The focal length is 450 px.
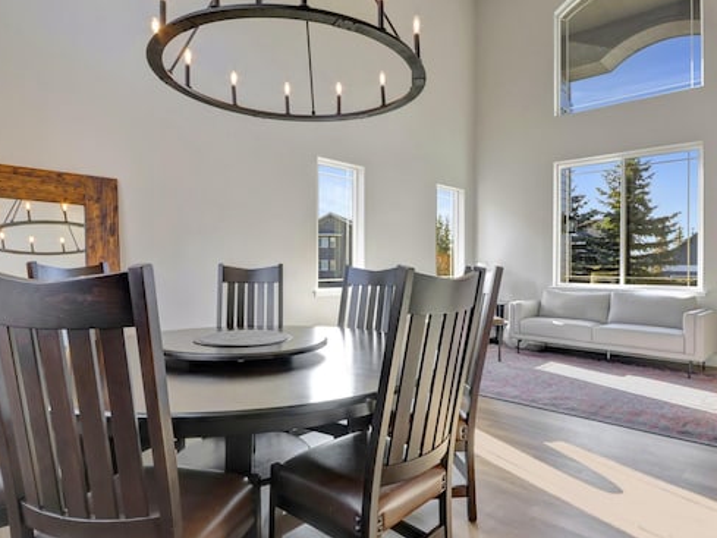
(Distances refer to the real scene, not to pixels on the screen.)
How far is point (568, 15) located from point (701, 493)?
234 inches

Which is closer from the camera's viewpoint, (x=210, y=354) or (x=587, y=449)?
(x=210, y=354)

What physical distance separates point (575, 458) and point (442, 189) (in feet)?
14.1

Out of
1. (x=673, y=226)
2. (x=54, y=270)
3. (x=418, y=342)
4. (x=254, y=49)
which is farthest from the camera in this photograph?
(x=673, y=226)

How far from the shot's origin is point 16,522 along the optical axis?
3.33 ft

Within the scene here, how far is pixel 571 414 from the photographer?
122 inches

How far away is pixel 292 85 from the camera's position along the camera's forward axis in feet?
14.2

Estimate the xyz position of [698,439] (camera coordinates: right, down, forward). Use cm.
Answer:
(208, 104, 261)

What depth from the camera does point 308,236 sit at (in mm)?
4535

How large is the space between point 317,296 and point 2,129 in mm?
2725

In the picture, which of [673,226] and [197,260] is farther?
[673,226]

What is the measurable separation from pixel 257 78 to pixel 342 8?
1.50m

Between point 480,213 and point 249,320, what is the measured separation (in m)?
4.59

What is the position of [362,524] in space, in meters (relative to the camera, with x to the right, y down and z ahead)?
(0.01, 0.64, 1.14)

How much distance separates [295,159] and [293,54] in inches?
39.2

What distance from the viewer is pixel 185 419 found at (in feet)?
3.54

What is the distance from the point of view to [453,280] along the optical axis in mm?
1184

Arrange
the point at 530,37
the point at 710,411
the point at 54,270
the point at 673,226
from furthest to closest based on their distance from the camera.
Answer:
the point at 530,37, the point at 673,226, the point at 710,411, the point at 54,270

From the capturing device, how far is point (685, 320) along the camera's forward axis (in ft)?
13.5

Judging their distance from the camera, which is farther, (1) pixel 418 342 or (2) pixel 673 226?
(2) pixel 673 226

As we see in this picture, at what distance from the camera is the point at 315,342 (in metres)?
1.77

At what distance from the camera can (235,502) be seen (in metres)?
1.18

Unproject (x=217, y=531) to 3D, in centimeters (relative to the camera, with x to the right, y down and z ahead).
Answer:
(-33, 62, 109)
